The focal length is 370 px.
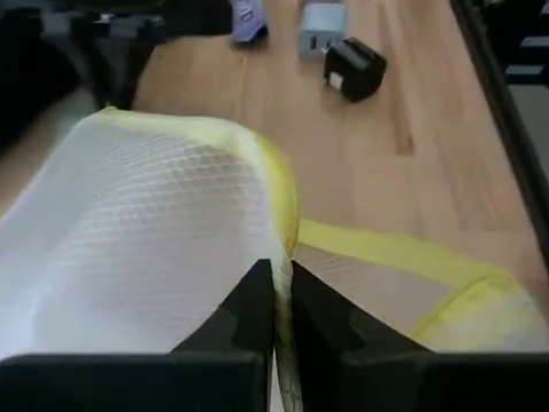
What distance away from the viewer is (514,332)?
20.2 centimetres

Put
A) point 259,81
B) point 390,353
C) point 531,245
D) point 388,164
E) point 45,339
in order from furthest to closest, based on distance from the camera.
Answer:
point 259,81, point 388,164, point 531,245, point 45,339, point 390,353

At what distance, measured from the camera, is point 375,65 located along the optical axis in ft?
0.954

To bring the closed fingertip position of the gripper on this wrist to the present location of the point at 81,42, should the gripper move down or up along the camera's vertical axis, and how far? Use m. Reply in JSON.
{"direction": "up", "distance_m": 0.139}

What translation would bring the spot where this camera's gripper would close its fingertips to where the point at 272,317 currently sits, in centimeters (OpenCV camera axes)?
(-0.1, 0.3, -3.4)

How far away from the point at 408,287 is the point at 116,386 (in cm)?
20.8

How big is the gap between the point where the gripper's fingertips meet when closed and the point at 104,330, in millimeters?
119

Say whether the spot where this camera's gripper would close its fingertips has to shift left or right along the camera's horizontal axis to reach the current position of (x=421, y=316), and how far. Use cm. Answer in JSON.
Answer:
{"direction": "right", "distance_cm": 7.9}

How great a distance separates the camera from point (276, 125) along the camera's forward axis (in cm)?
29.9

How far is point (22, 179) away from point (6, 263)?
3.29 inches

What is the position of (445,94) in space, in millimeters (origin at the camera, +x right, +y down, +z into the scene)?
(138, -91, 313)

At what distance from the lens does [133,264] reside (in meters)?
0.174

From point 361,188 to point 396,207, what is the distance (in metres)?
0.026

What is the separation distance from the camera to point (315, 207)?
25.4cm

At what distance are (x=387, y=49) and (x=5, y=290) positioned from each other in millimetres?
358

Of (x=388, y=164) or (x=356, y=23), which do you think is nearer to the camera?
(x=388, y=164)

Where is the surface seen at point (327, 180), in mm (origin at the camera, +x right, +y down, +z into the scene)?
(37, -18, 267)

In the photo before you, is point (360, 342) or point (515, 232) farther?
point (515, 232)

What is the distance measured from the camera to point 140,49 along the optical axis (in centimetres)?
27.1

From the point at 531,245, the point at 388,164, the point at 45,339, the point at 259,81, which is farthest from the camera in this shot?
the point at 259,81

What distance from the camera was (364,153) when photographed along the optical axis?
0.917ft

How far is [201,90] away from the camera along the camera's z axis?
0.325m

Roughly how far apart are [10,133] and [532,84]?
669 mm

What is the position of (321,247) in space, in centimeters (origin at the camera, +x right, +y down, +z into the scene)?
(2.9, 2.6, 23.4)

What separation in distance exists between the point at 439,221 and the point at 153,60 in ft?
0.952

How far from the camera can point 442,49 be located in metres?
0.347

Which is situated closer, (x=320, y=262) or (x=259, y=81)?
(x=320, y=262)
